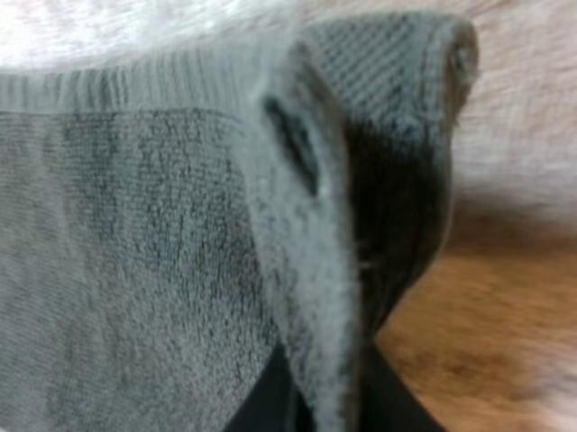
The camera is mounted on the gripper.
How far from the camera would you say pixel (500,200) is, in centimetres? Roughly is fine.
In camera coordinates, pixel (500,200) has a depth of 13 cm.
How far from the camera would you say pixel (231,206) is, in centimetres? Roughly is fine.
In camera coordinates, pixel (231,206) has a depth of 14 cm.
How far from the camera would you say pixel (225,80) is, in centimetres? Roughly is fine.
In camera coordinates, pixel (225,80) has a depth of 13 cm.
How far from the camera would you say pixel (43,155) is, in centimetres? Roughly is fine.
In camera coordinates, pixel (43,155) has a depth of 17 cm.
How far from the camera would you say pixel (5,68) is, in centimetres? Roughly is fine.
In camera coordinates, pixel (5,68) has a depth of 19 cm.
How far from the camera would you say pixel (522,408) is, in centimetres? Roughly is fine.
In camera coordinates, pixel (522,408) has a depth of 14 cm.
